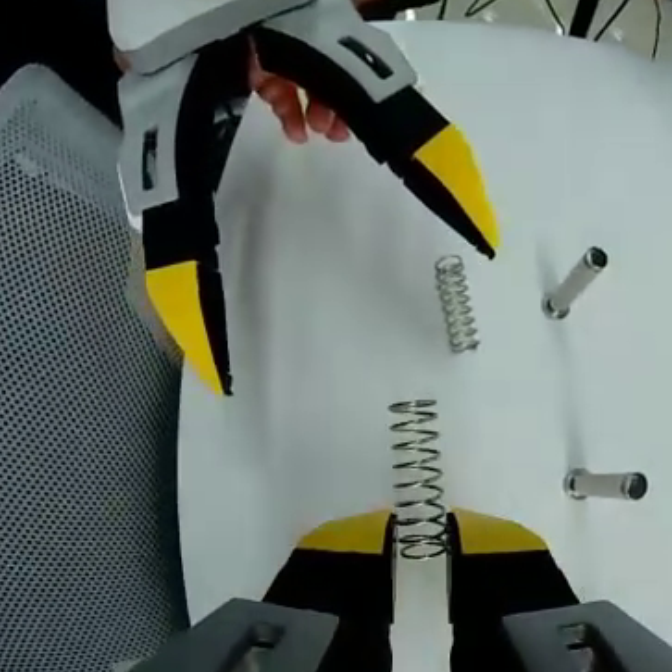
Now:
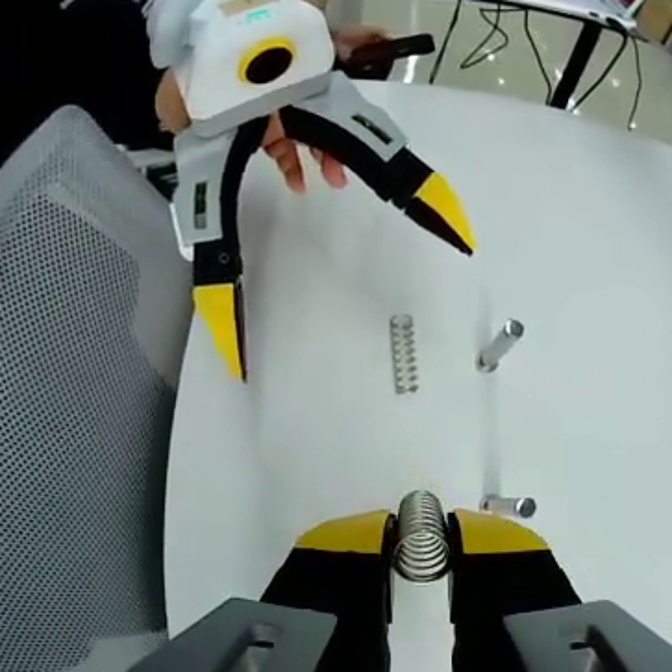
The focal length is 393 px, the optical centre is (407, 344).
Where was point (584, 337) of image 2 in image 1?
[656, 274]
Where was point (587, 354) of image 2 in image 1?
[662, 293]
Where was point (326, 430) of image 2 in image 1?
[369, 406]
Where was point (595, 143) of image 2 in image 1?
[627, 72]
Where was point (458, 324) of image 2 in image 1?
[516, 264]
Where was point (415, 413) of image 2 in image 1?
[478, 375]
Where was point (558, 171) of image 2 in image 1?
[596, 98]
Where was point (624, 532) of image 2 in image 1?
out of view
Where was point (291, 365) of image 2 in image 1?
[318, 329]
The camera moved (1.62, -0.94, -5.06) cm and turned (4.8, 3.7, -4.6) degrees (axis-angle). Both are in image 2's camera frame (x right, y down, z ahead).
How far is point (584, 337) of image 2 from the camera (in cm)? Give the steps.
In image 1: (656, 274)
Lens distortion: too large to triangulate
Depth by eye ≈ 28.9 cm
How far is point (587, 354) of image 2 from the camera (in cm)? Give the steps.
In image 1: (662, 293)
Lens distortion: too large to triangulate
Depth by eye ≈ 28.3 cm
